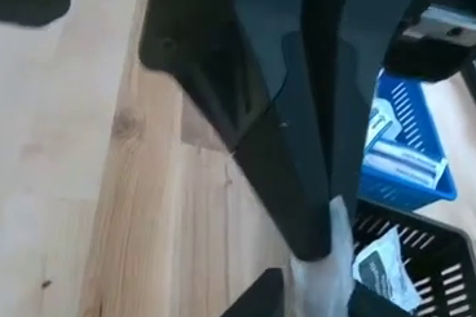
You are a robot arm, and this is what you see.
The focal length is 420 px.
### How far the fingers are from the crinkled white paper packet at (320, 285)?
2.3 centimetres

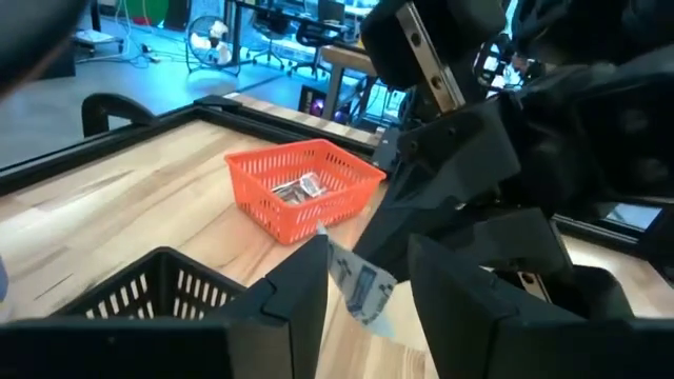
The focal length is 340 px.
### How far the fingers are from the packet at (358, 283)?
1.9 centimetres

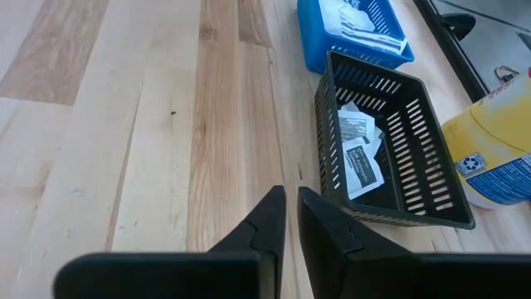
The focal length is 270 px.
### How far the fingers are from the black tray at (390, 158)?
20.0 centimetres

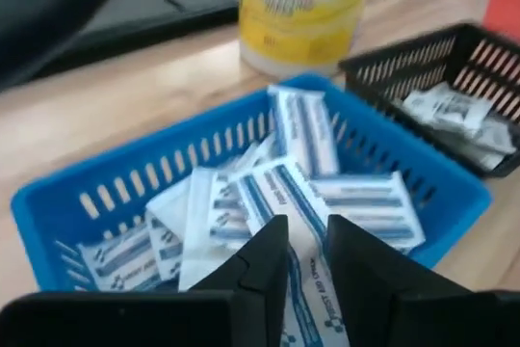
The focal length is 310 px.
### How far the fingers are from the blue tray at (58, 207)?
10.1 centimetres

